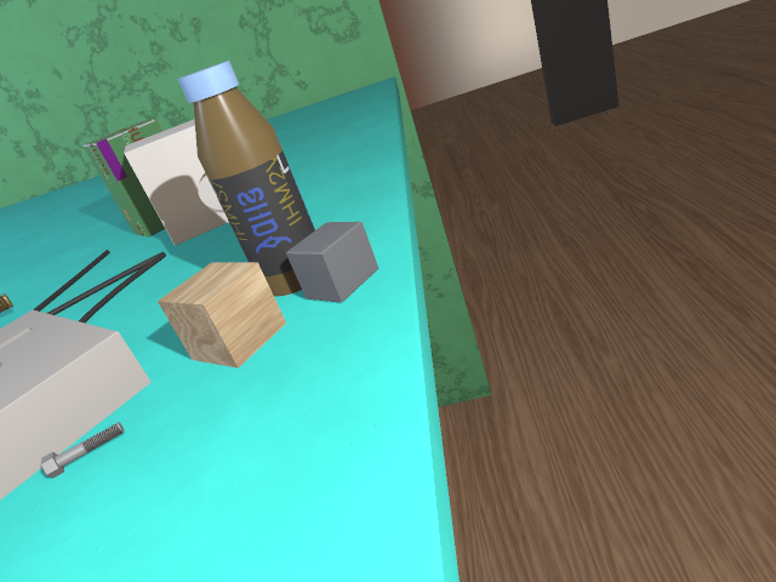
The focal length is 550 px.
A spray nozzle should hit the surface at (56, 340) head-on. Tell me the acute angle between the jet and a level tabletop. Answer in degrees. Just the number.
90

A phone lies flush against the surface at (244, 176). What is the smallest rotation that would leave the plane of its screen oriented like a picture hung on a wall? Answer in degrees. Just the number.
1

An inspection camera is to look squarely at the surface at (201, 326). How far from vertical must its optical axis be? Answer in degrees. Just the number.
90

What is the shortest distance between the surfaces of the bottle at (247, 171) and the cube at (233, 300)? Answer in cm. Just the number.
2.5

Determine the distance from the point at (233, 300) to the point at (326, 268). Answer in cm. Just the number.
5.3

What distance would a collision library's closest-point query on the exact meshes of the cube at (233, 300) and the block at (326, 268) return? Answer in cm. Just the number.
2.3

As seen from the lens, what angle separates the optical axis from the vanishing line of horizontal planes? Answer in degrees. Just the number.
27

